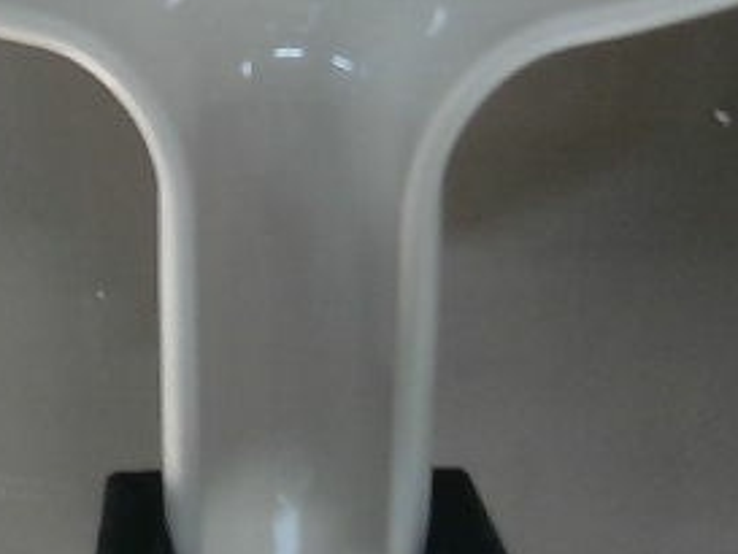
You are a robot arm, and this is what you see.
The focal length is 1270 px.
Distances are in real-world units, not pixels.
Pixel column 241, row 539 lies at a distance from pixel column 204, row 333 of about 0.026m.
Seen from the camera, of pixel column 241, row 539 and pixel column 577, row 149 the further one is pixel column 577, row 149.
Pixel column 31, row 528 lies at roughly 0.230m from the camera.
The distance from the camera to pixel column 223, row 312 is 0.157m.
From where the picture was taken, pixel column 204, row 333 is about 0.158m away.
The z-distance from the camera to pixel column 647, row 9 is 0.154m.
Taking depth into account, pixel column 577, row 149 and pixel column 647, row 9 are 0.052m apart.
